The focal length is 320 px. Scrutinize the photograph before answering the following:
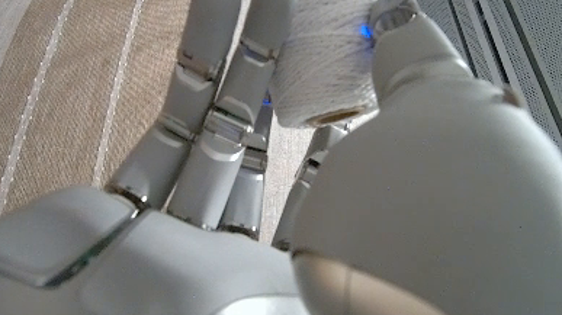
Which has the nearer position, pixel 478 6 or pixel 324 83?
pixel 324 83

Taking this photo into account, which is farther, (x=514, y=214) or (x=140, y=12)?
(x=140, y=12)

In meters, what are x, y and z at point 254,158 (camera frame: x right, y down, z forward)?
(-0.011, 0.001, 0.125)

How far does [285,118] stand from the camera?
0.120 meters

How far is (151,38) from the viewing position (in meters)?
0.579

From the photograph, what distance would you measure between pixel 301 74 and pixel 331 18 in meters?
0.020

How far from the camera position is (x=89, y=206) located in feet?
0.228

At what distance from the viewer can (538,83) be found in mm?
1122

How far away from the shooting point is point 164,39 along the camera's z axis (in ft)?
1.930

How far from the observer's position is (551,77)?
1099mm

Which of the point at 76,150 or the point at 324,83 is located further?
the point at 76,150

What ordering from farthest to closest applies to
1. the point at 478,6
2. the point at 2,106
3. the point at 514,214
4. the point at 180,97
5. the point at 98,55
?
the point at 478,6 > the point at 98,55 > the point at 2,106 > the point at 180,97 > the point at 514,214

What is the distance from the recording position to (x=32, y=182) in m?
0.420

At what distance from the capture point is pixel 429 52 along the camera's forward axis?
0.286ft

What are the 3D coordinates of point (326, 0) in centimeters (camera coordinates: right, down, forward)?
(1.5, -5.0, 11.1)

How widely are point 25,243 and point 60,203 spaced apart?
1.2 cm

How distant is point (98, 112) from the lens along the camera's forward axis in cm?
49.1

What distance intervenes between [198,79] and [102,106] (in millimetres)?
479

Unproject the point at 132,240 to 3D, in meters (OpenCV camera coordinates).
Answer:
(-0.031, 0.016, 0.065)

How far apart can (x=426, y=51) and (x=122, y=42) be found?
23.08 inches

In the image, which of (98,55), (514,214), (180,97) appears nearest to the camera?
(514,214)

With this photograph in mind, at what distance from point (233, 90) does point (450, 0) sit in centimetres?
162.7

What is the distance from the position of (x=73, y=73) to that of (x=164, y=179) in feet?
1.695
